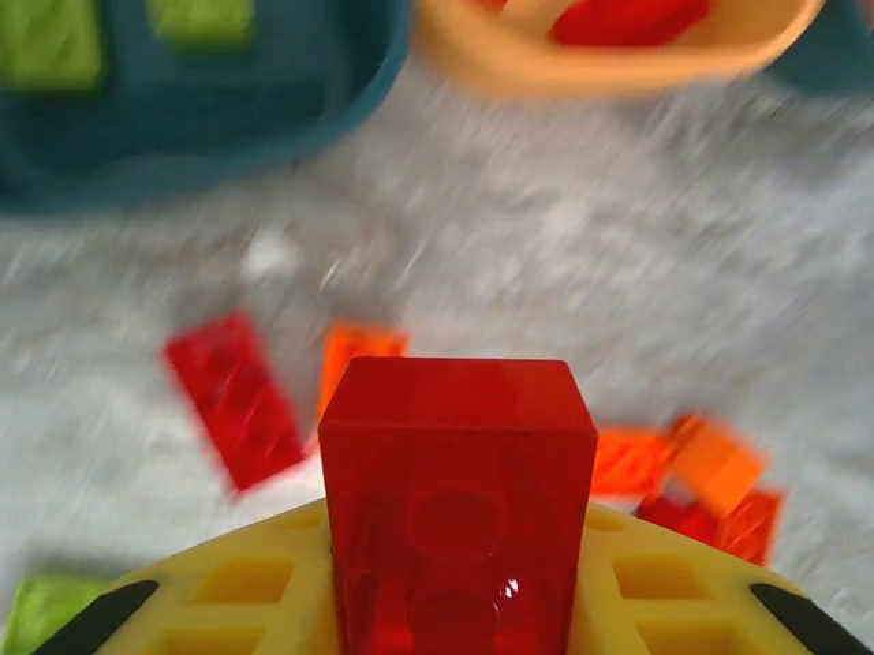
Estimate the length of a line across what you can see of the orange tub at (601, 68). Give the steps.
Physical size ≈ 13.4 cm
Opposite edges: (424, 49), (785, 49)
Size in the image = 785 - 424 = 361 px
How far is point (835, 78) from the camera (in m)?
0.243
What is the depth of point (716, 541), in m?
0.242
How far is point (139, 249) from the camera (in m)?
0.208
